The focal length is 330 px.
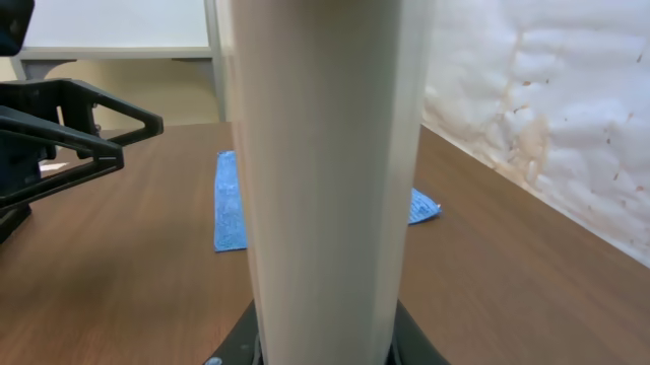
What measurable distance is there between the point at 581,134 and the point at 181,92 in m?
1.342

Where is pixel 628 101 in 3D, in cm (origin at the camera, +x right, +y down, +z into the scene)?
(37.0, -10.1, 40.1)

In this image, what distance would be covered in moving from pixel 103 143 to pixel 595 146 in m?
0.552

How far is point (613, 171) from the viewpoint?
16.53 inches

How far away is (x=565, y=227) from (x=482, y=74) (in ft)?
1.033

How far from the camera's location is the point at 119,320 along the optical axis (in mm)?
310

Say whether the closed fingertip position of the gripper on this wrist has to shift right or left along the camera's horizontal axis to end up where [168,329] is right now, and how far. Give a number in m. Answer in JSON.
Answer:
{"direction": "left", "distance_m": 0.142}

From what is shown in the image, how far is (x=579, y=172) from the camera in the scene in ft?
1.516

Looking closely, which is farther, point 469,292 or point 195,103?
point 195,103

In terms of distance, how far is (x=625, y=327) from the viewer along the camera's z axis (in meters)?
0.312

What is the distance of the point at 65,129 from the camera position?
194 mm

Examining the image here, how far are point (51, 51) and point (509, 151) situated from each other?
1416mm

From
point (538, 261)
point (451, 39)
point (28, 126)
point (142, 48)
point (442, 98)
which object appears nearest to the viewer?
point (28, 126)

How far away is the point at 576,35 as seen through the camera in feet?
1.493

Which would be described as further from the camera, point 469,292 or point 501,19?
point 501,19

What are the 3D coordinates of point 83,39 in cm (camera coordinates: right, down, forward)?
(-84.6, -51.6, 116.8)

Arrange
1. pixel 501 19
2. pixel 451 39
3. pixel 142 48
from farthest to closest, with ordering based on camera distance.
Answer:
pixel 142 48 > pixel 451 39 > pixel 501 19

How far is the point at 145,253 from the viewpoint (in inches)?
15.51

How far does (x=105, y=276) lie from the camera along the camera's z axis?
36.1cm

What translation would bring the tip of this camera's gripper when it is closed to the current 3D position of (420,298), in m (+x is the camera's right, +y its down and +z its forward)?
(0.101, 0.083, 0.245)

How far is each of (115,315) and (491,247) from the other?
1.386 ft

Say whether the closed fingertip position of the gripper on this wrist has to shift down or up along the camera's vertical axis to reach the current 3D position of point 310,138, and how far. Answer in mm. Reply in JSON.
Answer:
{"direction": "up", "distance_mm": 41}

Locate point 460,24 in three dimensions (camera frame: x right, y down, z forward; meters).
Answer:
(0.277, -0.322, 0.665)

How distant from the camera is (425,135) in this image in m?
0.769

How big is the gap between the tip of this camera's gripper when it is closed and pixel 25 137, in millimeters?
201

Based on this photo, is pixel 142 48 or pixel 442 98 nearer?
pixel 442 98

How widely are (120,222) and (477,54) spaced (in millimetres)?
668
